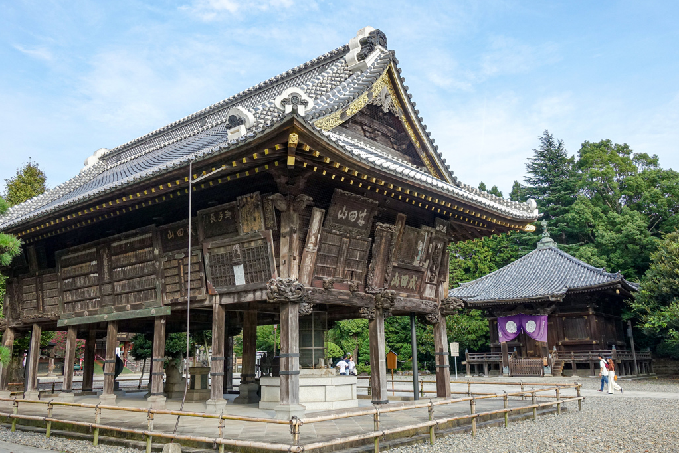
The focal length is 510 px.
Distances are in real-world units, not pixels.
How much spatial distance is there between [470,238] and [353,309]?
199 inches

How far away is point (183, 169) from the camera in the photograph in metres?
10.6

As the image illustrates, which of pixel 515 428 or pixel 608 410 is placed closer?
pixel 515 428

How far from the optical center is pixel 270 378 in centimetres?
1304

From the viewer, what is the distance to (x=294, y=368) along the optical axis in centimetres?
1043

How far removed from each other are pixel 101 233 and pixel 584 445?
13480mm

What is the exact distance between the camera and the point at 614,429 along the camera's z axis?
39.4 ft

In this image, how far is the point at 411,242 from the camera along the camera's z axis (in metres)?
14.1

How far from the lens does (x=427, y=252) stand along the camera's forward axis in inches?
579

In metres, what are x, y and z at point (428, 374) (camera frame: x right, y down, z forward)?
(6.57, 11.00, 37.79)

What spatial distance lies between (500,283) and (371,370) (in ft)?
84.9

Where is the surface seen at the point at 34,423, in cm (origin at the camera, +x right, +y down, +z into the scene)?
(-741, 478, 1237)

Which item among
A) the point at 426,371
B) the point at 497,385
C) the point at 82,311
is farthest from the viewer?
the point at 426,371

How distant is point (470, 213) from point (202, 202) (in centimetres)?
712

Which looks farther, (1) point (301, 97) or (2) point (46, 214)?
(2) point (46, 214)

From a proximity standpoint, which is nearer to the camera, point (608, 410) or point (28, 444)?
point (28, 444)

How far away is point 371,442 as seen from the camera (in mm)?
9167

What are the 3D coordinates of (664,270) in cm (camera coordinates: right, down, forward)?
(1795, 244, 2819)

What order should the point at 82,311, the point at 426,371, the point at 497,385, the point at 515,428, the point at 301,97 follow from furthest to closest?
1. the point at 426,371
2. the point at 497,385
3. the point at 82,311
4. the point at 515,428
5. the point at 301,97

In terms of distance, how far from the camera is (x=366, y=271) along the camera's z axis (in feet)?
42.5

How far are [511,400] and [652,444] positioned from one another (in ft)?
21.3

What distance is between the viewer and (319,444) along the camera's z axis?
7.66m

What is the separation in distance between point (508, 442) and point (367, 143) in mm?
8215
